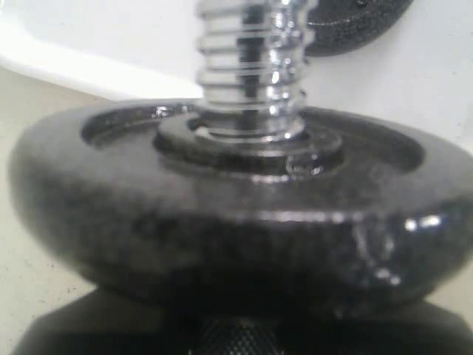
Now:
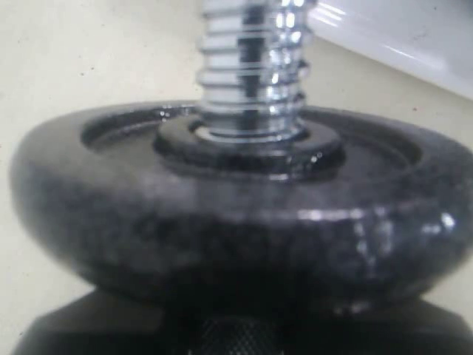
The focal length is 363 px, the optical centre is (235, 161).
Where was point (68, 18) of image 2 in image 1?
out of view
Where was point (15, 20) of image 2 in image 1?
out of view
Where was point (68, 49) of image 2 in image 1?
out of view
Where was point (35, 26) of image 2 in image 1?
out of view
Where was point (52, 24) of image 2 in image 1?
out of view
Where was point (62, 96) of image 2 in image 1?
out of view
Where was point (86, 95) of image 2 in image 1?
out of view
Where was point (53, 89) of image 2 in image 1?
out of view
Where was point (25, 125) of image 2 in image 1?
out of view
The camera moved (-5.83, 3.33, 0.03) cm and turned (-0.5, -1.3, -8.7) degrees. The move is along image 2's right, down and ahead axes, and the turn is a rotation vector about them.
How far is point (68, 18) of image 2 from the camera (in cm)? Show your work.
In image 1: out of view, so can't triangulate
Depth by eye ≈ 20.4 cm
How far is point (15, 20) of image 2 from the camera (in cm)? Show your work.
In image 1: out of view, so can't triangulate
Depth by eye ≈ 20.7 cm
